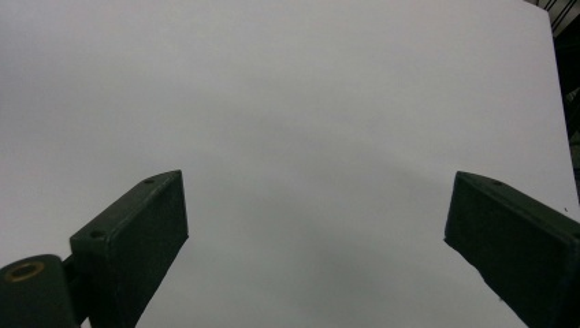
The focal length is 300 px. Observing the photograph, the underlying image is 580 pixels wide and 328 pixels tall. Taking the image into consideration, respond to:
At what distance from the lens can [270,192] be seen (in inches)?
5.68

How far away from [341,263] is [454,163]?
96 mm

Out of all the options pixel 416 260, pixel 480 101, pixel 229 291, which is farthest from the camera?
pixel 480 101

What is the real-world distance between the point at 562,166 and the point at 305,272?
0.610 feet

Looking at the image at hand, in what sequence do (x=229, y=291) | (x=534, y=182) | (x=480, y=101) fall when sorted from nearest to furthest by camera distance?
1. (x=229, y=291)
2. (x=534, y=182)
3. (x=480, y=101)

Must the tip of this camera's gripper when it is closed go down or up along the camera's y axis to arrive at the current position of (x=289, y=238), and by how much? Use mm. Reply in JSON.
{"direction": "down", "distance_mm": 26}

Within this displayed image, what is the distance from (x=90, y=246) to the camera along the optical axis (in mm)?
58

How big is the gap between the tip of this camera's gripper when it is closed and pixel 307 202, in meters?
0.035

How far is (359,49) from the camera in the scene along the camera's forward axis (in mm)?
204

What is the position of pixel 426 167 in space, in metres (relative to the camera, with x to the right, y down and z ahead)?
(0.078, 0.001, 0.169)

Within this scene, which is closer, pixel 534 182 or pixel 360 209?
pixel 360 209

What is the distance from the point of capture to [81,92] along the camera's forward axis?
0.149m

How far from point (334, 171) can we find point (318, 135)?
23 millimetres

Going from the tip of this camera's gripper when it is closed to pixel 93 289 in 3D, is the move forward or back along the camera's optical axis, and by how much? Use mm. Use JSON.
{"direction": "back", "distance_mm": 52}

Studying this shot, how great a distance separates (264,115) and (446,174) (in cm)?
10.9

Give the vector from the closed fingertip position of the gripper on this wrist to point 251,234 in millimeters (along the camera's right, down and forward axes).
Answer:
(-26, 23, 21)

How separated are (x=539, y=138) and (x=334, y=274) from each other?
6.91 inches

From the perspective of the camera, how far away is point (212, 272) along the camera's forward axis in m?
0.123

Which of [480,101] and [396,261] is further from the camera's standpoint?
[480,101]

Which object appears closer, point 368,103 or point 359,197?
point 359,197

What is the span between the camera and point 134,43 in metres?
0.170

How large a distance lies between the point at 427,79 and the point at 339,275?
148 millimetres

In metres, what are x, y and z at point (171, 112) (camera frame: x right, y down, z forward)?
(-0.061, -0.027, 0.154)

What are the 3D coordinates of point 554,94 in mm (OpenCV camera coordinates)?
(202, -53, 223)

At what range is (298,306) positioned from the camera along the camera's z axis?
12.4cm

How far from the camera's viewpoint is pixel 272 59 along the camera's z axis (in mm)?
184

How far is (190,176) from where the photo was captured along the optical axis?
0.460 ft
